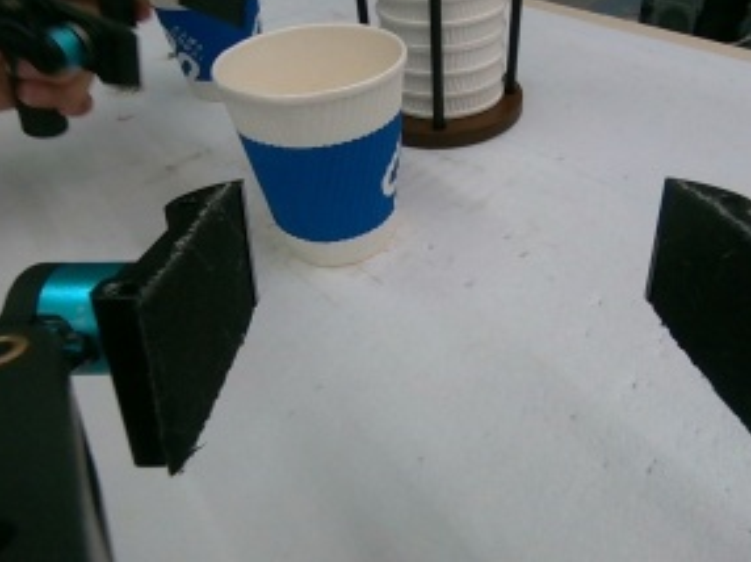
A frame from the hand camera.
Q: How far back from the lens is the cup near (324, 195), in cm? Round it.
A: 24 centimetres
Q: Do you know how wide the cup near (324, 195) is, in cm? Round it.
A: 6 centimetres
